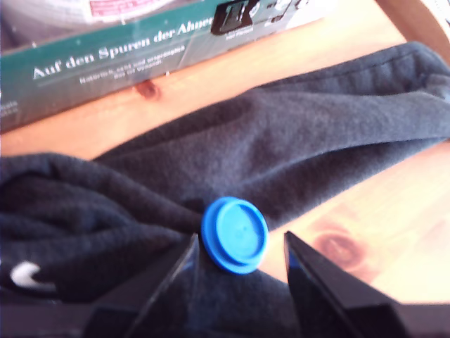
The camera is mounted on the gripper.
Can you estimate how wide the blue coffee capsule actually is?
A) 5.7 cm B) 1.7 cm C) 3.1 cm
C

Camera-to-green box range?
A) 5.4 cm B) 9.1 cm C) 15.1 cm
C

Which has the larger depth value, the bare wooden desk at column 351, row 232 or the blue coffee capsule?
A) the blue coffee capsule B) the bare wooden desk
B

